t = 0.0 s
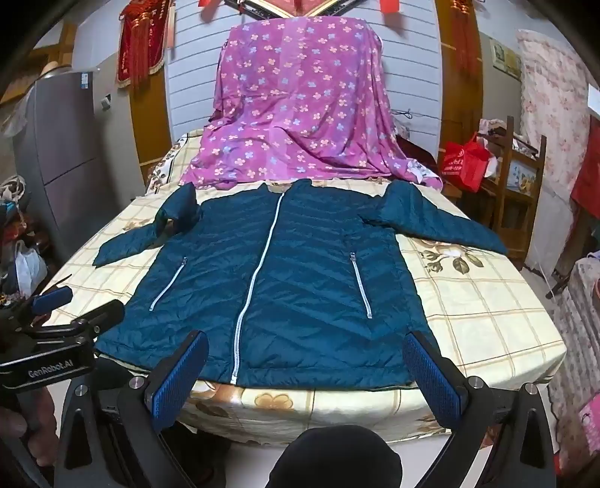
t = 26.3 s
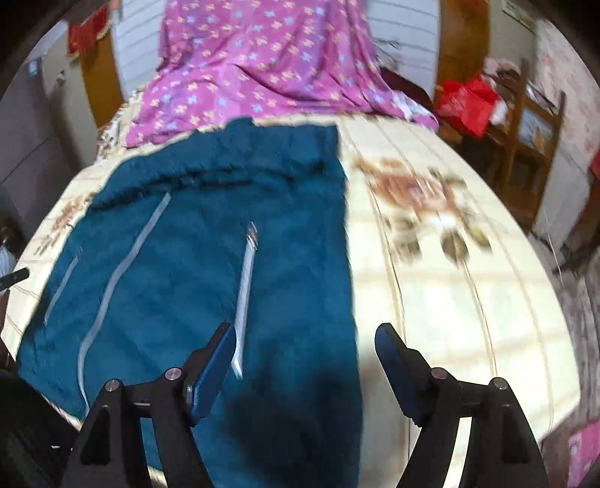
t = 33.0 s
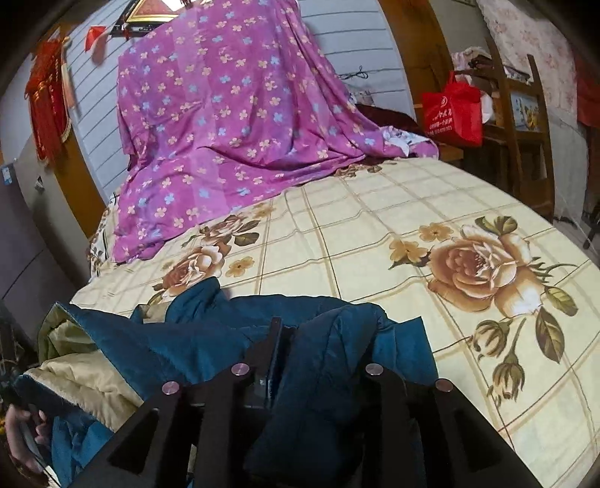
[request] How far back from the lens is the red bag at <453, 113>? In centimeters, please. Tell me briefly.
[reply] 63.5 centimetres from the camera.
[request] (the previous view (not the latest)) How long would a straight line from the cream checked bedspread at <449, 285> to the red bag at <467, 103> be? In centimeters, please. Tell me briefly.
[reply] I get 101.1 centimetres.
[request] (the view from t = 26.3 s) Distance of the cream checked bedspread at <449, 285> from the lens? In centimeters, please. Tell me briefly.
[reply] 23.0 centimetres.
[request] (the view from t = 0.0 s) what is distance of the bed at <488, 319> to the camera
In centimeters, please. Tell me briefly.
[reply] It's roughly 31.4 centimetres from the lens.
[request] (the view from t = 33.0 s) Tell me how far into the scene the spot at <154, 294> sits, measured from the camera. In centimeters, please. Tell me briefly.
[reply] Close to 42.7 centimetres.
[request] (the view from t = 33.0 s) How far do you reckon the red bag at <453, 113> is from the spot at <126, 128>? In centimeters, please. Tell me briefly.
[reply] The distance is about 140.4 centimetres.
